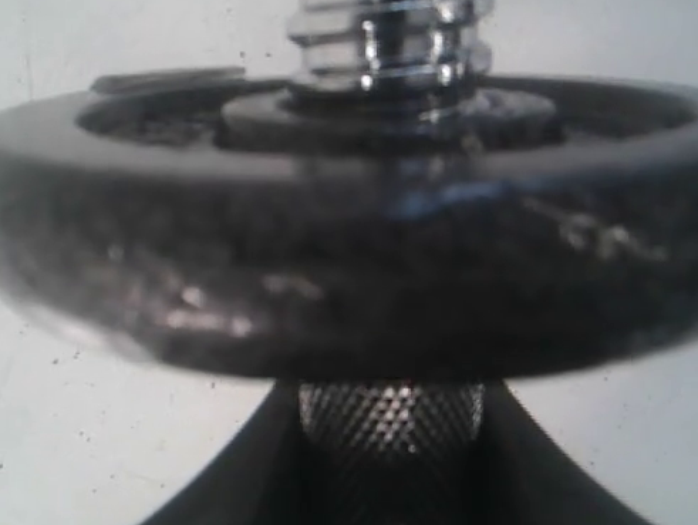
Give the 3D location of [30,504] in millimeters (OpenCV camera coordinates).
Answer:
(-81, 62, 188)

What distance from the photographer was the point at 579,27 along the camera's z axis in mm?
157

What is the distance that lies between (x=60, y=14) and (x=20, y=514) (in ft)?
0.411

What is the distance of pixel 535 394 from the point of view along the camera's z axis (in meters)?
0.171

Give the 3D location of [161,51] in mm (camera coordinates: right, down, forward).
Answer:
(-40, -45, 149)

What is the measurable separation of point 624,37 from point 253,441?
0.125 m

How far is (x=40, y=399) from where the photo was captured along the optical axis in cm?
18.3

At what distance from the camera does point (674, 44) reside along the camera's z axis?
0.155 m

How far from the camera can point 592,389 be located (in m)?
0.170

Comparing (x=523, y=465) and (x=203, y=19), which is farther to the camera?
(x=203, y=19)

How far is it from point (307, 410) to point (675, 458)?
117 mm

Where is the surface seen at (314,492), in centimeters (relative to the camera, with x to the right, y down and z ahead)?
(-0.4, 3.0, 9.3)

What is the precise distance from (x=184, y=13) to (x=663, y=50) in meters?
0.107

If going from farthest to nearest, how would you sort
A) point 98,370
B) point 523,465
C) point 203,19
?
point 98,370, point 203,19, point 523,465

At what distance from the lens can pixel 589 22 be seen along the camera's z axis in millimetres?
156

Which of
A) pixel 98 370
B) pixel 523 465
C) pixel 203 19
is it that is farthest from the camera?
pixel 98 370

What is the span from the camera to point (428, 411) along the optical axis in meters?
0.087

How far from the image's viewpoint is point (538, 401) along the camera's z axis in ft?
0.561

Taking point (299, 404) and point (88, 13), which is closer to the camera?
point (299, 404)

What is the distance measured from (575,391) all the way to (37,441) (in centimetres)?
13.5

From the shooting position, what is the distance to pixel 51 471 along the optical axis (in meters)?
0.186

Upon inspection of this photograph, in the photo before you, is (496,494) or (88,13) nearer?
(496,494)
